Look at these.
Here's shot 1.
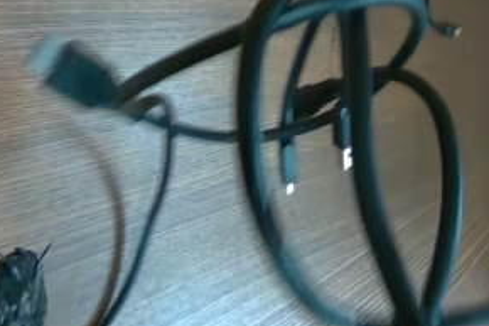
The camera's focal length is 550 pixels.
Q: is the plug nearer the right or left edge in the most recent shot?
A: Left.
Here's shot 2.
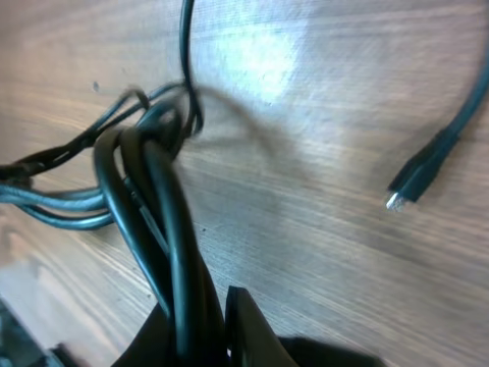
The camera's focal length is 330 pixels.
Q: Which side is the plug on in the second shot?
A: Right.
